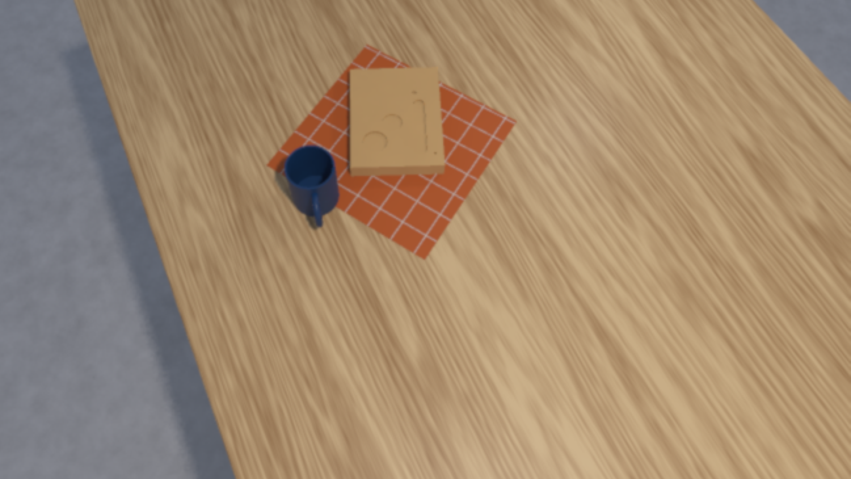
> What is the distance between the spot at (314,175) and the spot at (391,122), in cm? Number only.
14.4
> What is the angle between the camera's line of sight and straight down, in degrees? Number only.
23
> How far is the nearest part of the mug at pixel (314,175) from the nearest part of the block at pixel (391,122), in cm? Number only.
2.6
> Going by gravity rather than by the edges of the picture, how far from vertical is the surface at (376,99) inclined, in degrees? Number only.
90
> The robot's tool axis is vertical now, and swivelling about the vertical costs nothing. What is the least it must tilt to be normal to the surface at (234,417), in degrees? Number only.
0
